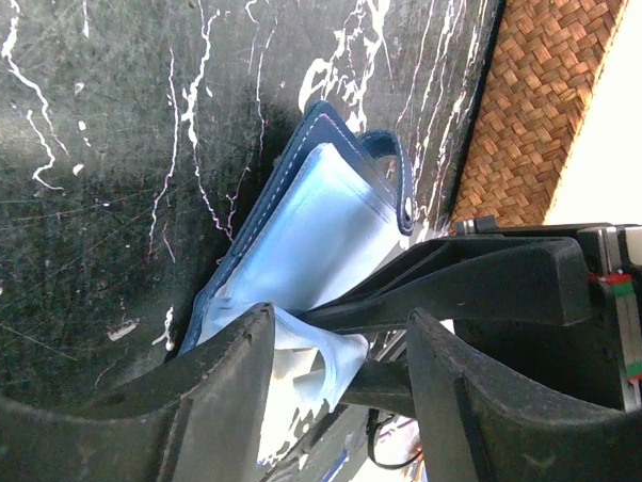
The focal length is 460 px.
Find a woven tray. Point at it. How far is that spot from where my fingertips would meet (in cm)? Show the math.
Where the fingertips would meet: pixel (338, 315), depth ≈ 14.9 cm
Woven tray: pixel (556, 32), depth ≈ 32.7 cm
Forward = object depth − fingertip depth = 32.7 − 14.9 = 17.8 cm
Right of the fingertips ≈ 15.3 cm
Down from the fingertips ≈ -18.1 cm
Total distance = √(forward² + right² + down²) = √(17.8² + 15.3² + (-18.1)²) = 29.6 cm
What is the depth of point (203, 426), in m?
0.08
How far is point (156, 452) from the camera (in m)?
0.06
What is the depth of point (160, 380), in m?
0.09
